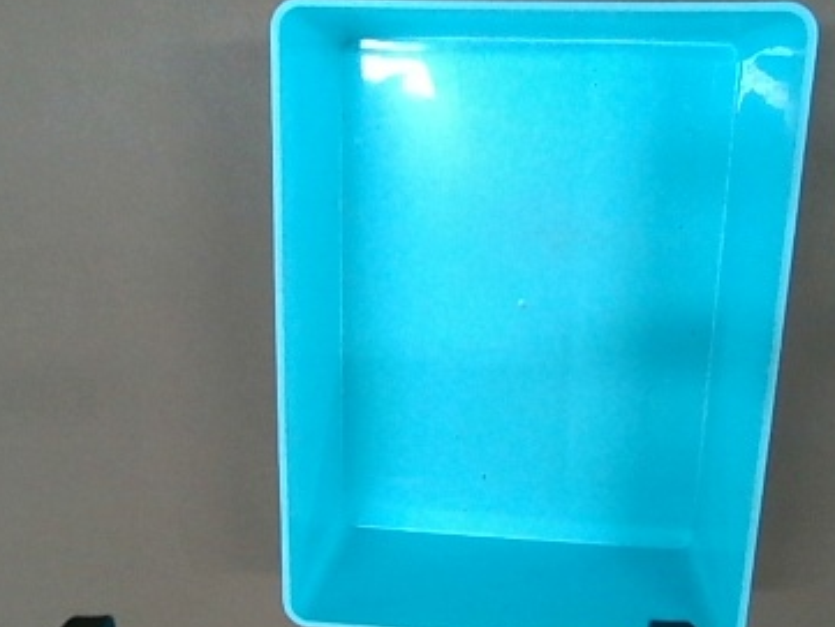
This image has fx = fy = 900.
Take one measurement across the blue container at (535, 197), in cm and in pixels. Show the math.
Actual span: about 24.3 cm
Edges: (277, 324), (779, 329)
Span in pixels = sqrt((779 - 277)^2 + (329 - 324)^2) = 502 px
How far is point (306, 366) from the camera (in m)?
0.483
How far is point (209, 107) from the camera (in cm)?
51.8
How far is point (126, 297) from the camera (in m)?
0.552
